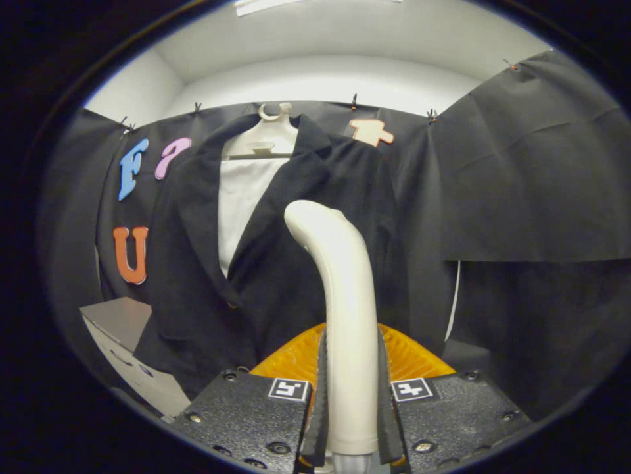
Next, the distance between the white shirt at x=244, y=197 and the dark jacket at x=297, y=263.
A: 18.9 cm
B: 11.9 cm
B: 11.9 cm
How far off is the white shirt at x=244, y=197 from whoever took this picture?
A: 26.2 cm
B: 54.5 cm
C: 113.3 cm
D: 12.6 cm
A: 26.2 cm
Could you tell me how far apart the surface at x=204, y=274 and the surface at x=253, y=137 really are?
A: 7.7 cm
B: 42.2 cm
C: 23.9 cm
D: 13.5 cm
C: 23.9 cm
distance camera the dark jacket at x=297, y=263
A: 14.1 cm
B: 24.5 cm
B: 24.5 cm
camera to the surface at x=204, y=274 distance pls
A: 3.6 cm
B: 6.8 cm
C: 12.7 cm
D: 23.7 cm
D: 23.7 cm
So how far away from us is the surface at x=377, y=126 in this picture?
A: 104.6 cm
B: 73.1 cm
B: 73.1 cm
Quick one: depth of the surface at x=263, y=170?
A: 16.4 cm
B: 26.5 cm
B: 26.5 cm
